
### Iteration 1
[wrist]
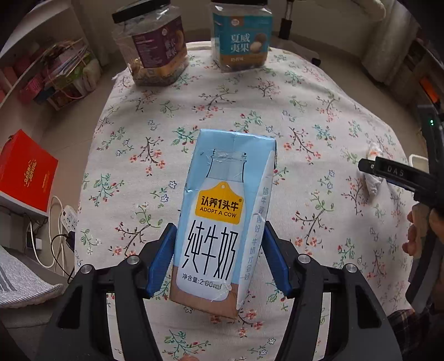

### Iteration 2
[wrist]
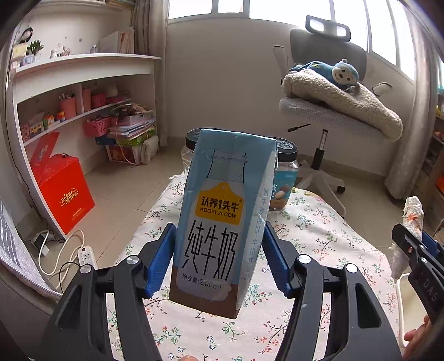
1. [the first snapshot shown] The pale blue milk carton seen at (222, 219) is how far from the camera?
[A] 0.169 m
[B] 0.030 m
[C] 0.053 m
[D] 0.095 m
[D]
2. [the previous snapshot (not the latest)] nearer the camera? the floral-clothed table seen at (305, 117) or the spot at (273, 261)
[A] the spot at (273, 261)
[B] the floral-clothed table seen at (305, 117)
[A]
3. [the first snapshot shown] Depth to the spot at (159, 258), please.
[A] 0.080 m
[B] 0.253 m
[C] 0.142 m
[A]
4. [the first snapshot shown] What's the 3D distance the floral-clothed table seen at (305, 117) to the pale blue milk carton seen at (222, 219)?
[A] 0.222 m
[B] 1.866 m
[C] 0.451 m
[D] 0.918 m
[A]
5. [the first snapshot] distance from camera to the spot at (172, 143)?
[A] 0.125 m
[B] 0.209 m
[B]
